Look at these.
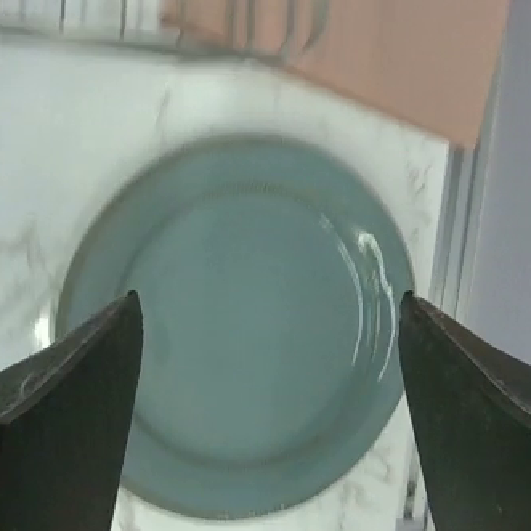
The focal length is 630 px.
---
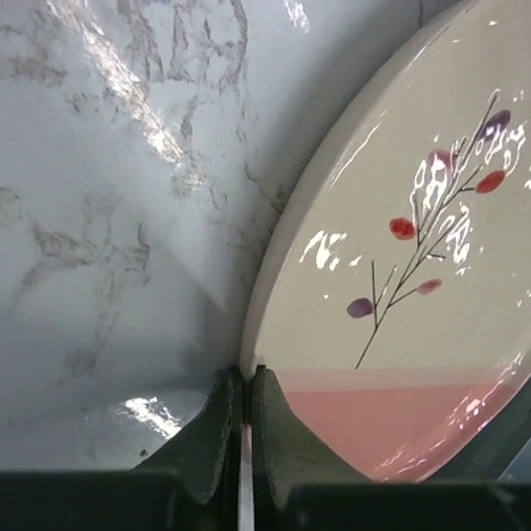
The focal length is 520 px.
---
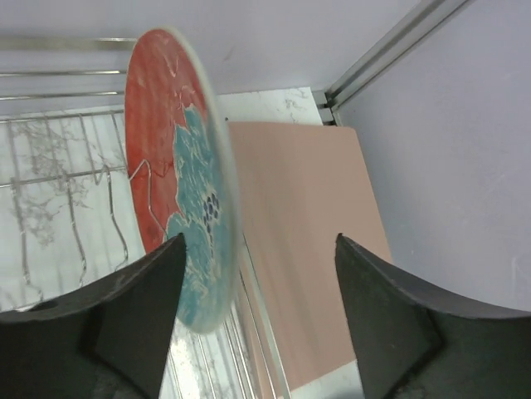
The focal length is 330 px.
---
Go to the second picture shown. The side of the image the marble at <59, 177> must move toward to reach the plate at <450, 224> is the right.
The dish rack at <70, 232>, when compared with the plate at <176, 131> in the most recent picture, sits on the left.
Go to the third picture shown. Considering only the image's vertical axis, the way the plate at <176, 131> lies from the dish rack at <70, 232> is up.
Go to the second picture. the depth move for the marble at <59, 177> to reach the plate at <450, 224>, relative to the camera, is farther
